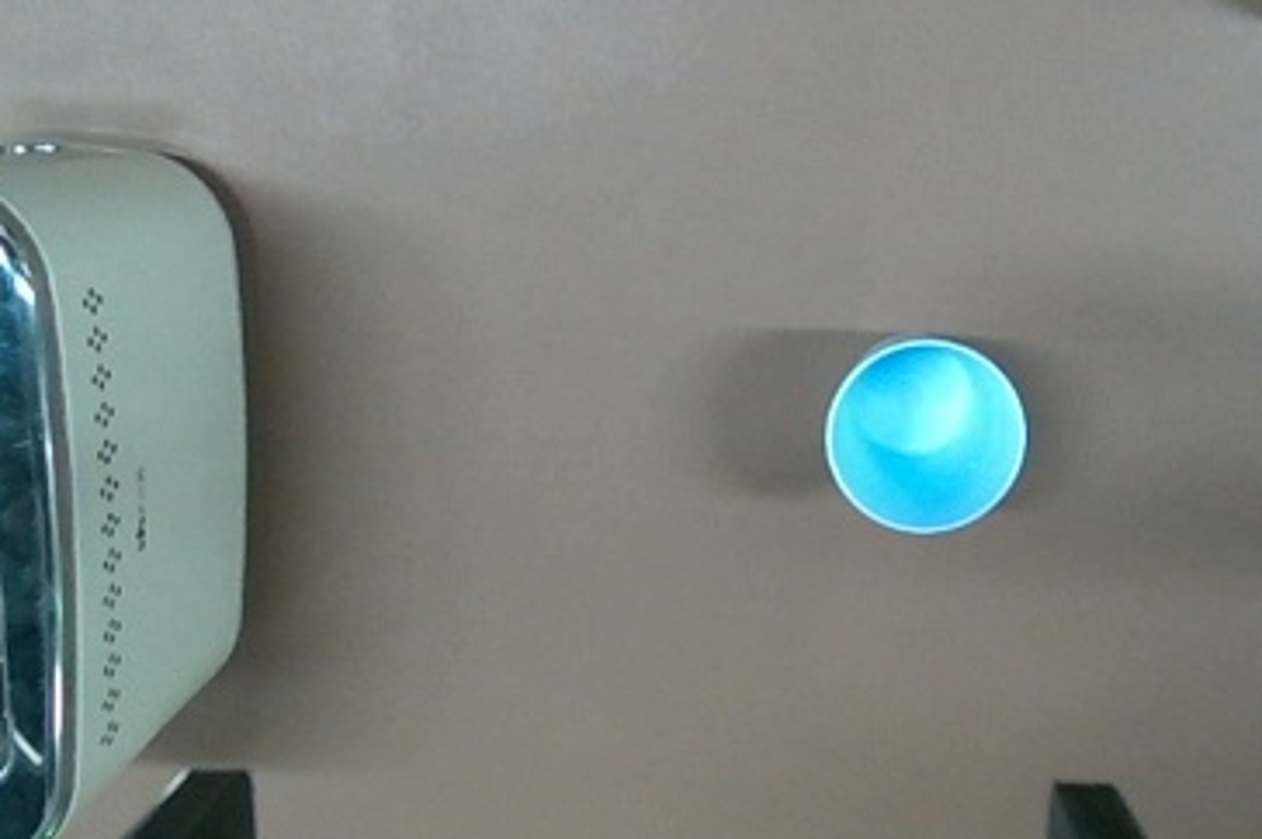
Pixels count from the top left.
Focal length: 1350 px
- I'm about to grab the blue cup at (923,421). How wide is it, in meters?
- approximately 0.084 meters
